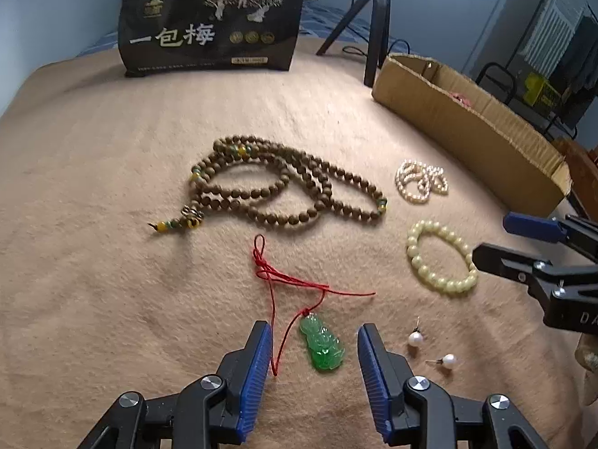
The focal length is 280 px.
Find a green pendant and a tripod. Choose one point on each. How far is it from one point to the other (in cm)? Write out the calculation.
Green pendant: pixel (325, 348), depth ≈ 13.5 cm
Tripod: pixel (378, 40), depth ≈ 30.2 cm
Gap in the image plane ≈ 37.2 cm
Depth gap = 30.2 - 13.5 = 16.7 cm
Total distance = √(gap in the image plane² + depth gap²) = √(37.2² + 16.7²) = 40.8 cm
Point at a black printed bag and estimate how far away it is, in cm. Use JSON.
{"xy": [199, 31], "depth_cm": 23.4}
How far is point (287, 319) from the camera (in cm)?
13.9
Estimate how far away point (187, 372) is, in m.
0.114
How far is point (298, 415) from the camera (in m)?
0.116
